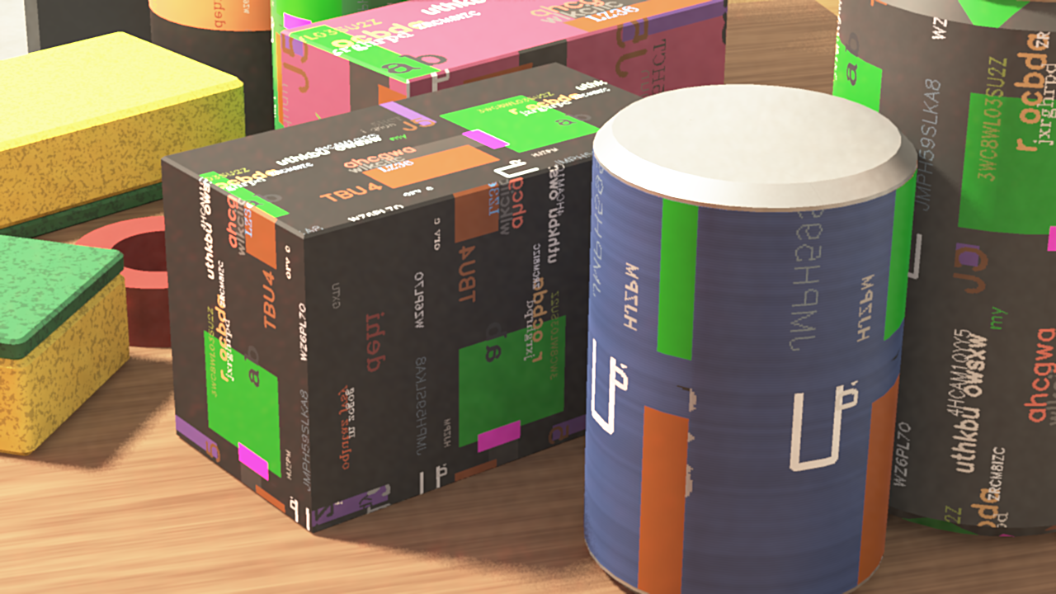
> How much distance separates the camera from the box seen at (387, 291)?
The depth is 56.7 cm.
> How far does the camera sit from the point at (583, 244)?
Roughly 60.4 cm.
> What's the depth of the can seen at (745, 340) in this frame?
The camera is 51.1 cm from the can seen at (745, 340).
> Depth estimate for the point at (201, 384), please.
Close to 60.6 cm.
